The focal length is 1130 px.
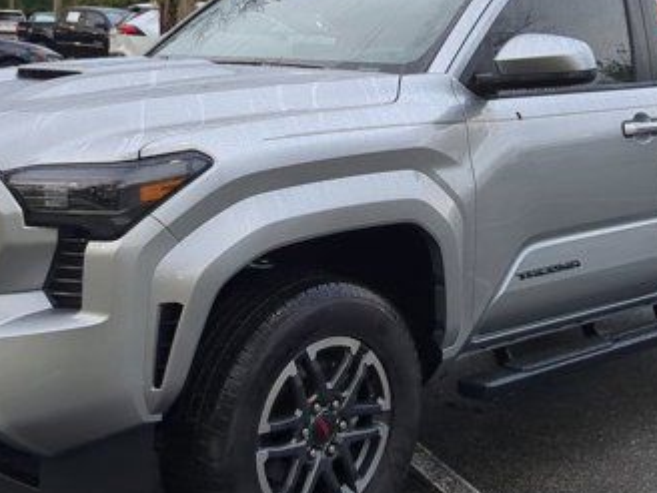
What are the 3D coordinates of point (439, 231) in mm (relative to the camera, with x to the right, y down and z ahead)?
(337, -46, 3437)

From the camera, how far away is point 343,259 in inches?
138

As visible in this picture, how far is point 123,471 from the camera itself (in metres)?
2.96

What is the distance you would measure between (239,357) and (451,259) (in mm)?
797

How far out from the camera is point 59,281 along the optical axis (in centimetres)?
284

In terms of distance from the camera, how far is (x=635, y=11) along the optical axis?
14.7 feet

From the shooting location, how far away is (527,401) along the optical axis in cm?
496

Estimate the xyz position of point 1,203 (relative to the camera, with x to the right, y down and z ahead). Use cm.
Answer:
(-80, -11, 278)

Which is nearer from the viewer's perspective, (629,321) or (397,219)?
(397,219)

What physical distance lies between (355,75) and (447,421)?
1.74 meters

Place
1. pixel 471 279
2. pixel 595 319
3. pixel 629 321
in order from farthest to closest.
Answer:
1. pixel 629 321
2. pixel 595 319
3. pixel 471 279

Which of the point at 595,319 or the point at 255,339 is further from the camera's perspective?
the point at 595,319

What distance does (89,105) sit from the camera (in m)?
3.07

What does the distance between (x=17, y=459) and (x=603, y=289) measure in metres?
2.21

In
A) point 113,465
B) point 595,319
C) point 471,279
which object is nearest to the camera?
point 113,465

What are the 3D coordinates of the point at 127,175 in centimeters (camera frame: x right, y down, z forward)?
(-50, -18, 281)

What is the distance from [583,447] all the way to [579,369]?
533 millimetres

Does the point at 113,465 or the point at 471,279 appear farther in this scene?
the point at 471,279

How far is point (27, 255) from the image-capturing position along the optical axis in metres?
2.81

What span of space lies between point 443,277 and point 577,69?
0.78 m

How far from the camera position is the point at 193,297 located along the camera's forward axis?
2872mm

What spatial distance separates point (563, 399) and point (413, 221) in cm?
194

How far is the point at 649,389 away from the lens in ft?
17.0
